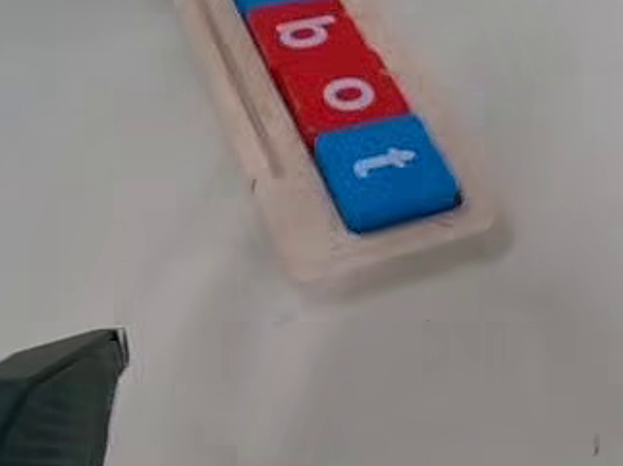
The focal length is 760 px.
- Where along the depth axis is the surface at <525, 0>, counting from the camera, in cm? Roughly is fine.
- Roughly 24 cm from the viewpoint.
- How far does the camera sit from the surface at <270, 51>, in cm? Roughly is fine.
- 23 cm from the camera.
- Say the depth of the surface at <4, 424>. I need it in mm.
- The camera is 70 mm from the surface at <4, 424>.
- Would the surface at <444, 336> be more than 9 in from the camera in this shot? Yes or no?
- no
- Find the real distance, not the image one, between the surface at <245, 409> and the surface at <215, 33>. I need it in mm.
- Estimated: 127 mm.
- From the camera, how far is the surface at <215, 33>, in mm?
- I'd estimate 240 mm.
